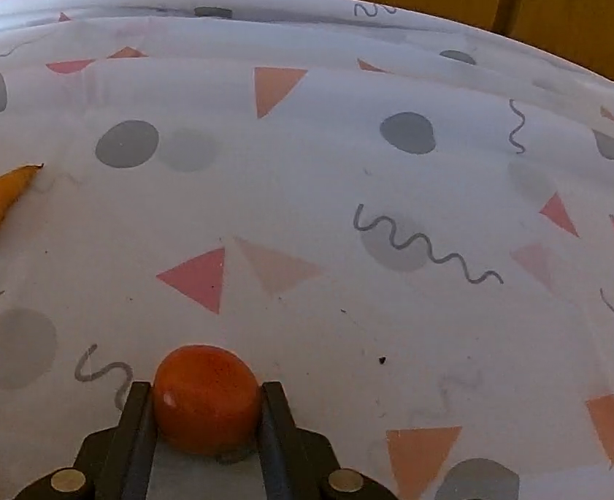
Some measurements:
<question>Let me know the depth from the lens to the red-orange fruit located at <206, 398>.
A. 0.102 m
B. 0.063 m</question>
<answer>A.</answer>
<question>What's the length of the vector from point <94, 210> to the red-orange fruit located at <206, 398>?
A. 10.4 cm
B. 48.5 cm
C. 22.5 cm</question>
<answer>A.</answer>
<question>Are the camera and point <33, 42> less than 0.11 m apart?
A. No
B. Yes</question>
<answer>A.</answer>
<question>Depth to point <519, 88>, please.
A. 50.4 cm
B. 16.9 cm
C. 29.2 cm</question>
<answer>C.</answer>
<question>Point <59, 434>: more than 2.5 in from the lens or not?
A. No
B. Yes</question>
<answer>B.</answer>
